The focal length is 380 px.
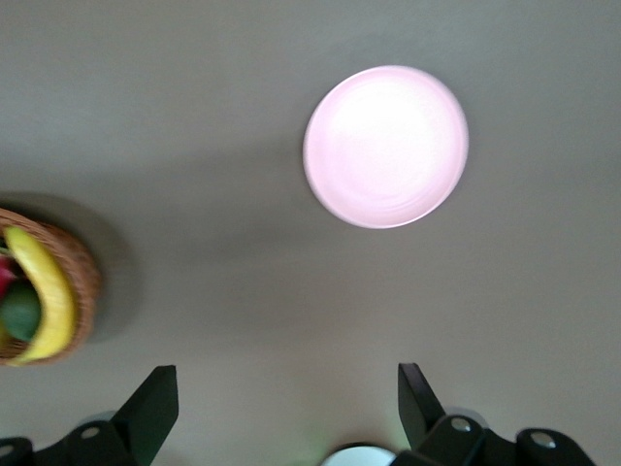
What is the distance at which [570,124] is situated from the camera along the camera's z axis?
1.540 ft

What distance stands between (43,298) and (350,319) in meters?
0.431

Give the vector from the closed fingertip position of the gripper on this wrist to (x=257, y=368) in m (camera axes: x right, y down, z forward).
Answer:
(-0.080, 0.161, 0.453)

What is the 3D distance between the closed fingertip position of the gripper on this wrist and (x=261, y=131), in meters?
0.378

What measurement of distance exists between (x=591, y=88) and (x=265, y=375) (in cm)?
61.1

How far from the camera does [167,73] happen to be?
1.523ft

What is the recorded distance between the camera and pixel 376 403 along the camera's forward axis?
634mm

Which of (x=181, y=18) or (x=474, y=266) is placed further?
(x=474, y=266)

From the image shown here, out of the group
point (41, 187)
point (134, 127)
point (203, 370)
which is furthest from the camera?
point (203, 370)

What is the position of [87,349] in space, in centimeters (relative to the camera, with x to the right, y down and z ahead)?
(-37.3, 18.9, 61.6)

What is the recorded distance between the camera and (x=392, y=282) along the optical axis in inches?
21.80

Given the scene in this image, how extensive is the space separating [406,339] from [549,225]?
0.263 meters

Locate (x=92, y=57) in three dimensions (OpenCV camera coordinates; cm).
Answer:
(-27.3, -21.9, 46.1)

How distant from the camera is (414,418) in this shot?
124mm

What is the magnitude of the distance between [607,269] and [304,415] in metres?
0.525

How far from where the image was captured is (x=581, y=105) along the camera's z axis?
0.461 metres

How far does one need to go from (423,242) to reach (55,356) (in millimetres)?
563

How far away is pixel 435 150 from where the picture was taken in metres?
0.479

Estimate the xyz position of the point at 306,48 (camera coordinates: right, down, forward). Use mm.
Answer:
(-8, -224, 449)

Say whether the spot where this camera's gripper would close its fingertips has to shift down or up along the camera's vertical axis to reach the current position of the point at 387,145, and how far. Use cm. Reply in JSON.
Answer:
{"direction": "up", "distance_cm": 17.4}

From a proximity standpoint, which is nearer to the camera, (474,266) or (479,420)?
(474,266)

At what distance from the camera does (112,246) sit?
550 millimetres

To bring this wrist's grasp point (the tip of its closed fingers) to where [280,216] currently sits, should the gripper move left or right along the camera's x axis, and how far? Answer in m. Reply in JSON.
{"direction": "left", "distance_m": 0.034}

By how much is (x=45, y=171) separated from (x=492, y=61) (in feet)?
1.974

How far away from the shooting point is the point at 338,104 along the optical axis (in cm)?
46.3

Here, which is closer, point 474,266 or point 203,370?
point 474,266

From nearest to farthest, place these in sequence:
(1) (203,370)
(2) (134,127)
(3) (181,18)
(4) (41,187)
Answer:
(3) (181,18) < (2) (134,127) < (4) (41,187) < (1) (203,370)
